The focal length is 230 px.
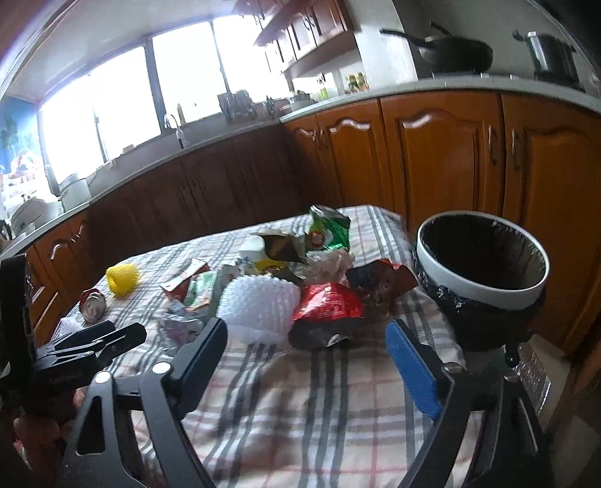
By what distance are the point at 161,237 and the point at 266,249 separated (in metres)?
1.426

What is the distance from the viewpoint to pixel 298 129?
1263 mm

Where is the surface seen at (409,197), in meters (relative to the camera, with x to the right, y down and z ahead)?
(0.401, -0.229, 0.803)

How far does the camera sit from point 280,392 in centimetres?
17.3

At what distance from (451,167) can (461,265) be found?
434 millimetres

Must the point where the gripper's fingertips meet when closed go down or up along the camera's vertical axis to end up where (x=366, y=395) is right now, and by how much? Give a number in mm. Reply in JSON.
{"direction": "down", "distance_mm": 71}

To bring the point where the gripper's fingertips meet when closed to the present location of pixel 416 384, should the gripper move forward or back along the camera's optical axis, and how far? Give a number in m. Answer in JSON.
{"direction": "back", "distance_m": 0.057}

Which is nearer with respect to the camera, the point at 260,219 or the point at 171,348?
the point at 171,348

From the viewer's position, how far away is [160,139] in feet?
4.774

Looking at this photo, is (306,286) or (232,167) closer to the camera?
(306,286)

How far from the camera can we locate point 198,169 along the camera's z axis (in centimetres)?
130.0

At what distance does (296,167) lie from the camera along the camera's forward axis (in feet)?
4.931

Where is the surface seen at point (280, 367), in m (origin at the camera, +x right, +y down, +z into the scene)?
(-0.022, 0.099, 0.191)

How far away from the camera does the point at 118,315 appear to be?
332 millimetres

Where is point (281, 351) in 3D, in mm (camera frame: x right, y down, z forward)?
(-24, 94, 218)

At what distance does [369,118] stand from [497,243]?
716 mm

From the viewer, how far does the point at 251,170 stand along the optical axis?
145.7cm

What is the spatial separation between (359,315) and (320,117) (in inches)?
44.74

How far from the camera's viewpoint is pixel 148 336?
0.272m

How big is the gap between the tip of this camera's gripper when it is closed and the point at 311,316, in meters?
0.060

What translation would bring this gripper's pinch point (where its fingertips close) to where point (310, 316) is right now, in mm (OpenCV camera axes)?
(3, 12, 59)

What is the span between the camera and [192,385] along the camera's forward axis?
2.75 inches

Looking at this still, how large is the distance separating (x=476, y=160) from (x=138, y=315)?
2.924 feet

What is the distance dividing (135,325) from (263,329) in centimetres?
11.8

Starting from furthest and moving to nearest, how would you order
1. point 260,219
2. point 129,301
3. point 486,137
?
point 260,219 → point 486,137 → point 129,301

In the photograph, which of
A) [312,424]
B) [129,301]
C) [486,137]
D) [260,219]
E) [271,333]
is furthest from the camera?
[260,219]

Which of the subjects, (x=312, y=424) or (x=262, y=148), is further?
(x=262, y=148)
